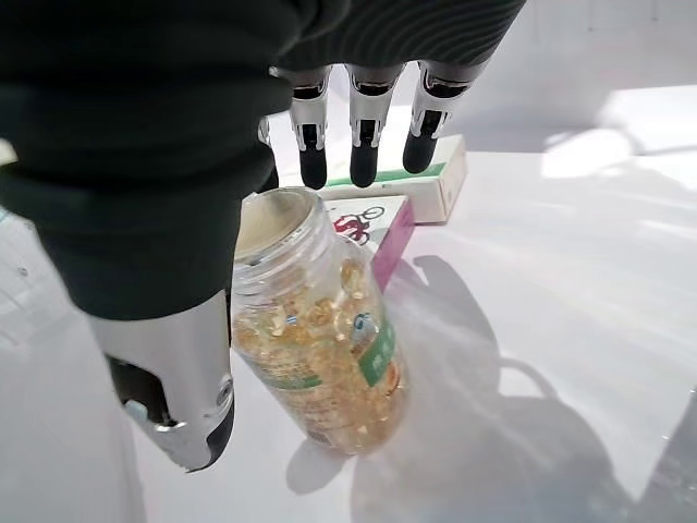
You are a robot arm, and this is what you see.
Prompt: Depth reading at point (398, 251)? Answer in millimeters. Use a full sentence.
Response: In camera coordinates, point (398, 251) has a depth of 233 millimetres.

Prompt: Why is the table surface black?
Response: It isn't black; it's white.

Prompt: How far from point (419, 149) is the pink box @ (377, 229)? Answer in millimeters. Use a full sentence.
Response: distance from the pink box @ (377, 229) to point (419, 149) is roughly 97 millimetres

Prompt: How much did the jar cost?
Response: Can't tell from the photo.

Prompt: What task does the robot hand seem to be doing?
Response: Grasping or handling a clear jar.

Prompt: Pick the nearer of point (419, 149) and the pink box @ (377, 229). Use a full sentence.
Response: From the camera's viewpoint, the closer of point (419, 149) and the pink box @ (377, 229) is point (419, 149).

